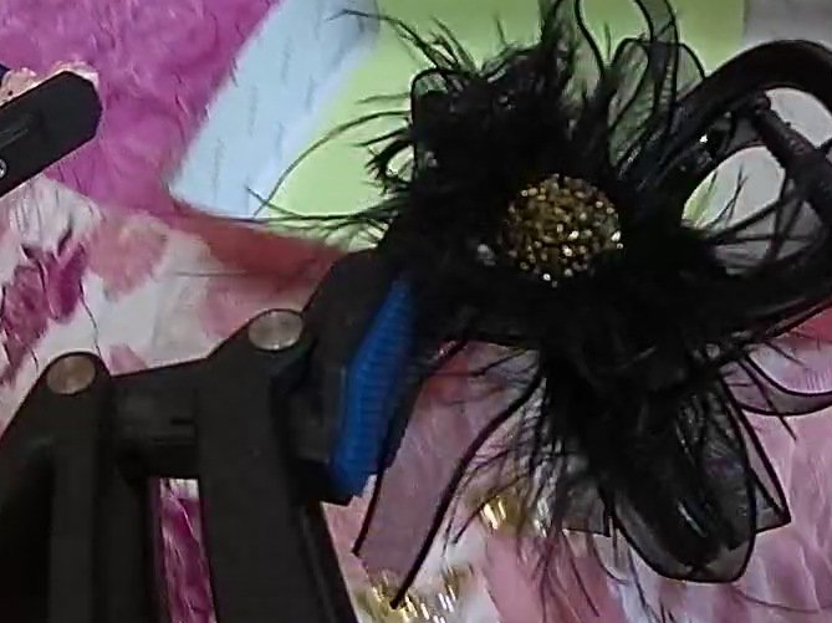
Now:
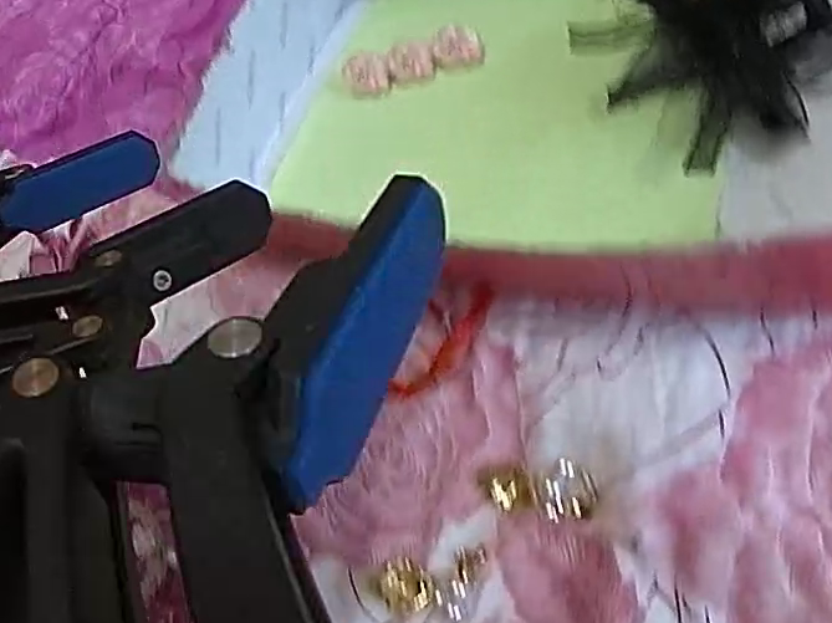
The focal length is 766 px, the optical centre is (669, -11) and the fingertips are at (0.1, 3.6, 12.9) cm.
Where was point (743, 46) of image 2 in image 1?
[728, 104]
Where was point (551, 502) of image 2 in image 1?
[540, 521]
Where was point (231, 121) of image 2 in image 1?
[231, 151]
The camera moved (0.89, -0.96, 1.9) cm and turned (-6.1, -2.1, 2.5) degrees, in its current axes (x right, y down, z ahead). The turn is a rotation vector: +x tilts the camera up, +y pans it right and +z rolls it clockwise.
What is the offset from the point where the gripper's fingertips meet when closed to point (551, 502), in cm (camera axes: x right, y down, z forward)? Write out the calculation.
In image 1: (540, 521)
Lens distortion: too large to triangulate
Depth ≈ 18.2 cm
Right of the camera ≈ -3.4 cm
Down from the camera ≈ 14.7 cm
From the fingertips = (right, down, depth) - fingertips = (-3.4, 14.7, 18.2) - (0.1, 3.6, 12.9) = (-3.5, 11.1, 5.3) cm
Between the fingers? no
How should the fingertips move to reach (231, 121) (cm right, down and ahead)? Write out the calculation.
In image 1: (231, 151)
Lens distortion: large, but it mostly cancels out here
With the camera's turn undone = (231, 151) rotated by (6.1, 2.1, -2.5) degrees = (280, 83)
Disparity in x = 280 - 231 = 49 px
Pixels from centre = 280 - 669 = -389 px
Depth = (focal length · move right - pixels from centre · move ahead) / disparity = (766 · 0.89 - (-389) · 1.9) / 49 = (681.74 - (-739.1)) / 49 = 1420.84 / 49 = 29.0 cm
Right of the camera ≈ -19.0 cm
Down from the camera ≈ 5.7 cm
From the fingertips = (right, down, depth) - fingertips = (-19.0, 5.7, 29.0) - (0.1, 3.6, 12.9) = (-19.1, 2.1, 16.1) cm
Between the fingers? no
